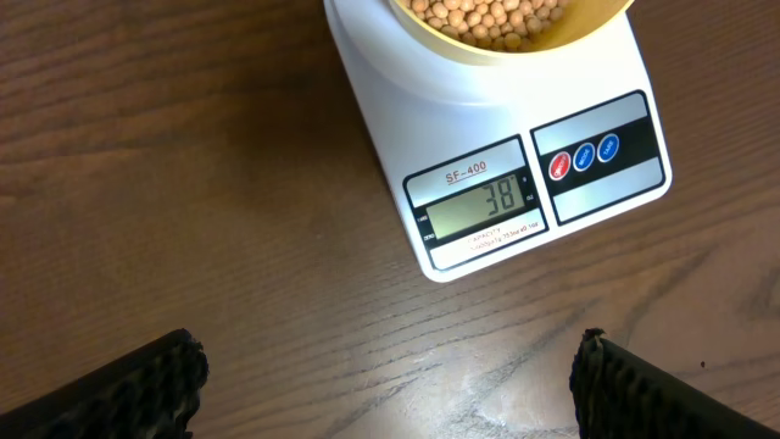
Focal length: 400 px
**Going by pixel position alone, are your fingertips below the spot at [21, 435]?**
no

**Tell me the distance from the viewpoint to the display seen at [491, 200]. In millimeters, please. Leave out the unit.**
213

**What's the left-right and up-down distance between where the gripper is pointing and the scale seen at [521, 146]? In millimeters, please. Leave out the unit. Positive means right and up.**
[68, 15]

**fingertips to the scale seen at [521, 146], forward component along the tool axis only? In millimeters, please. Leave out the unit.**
135

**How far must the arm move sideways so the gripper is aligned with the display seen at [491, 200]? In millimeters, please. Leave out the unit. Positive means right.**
53

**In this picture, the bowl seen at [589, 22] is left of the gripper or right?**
right

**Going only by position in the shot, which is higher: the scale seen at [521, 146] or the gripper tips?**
the scale seen at [521, 146]

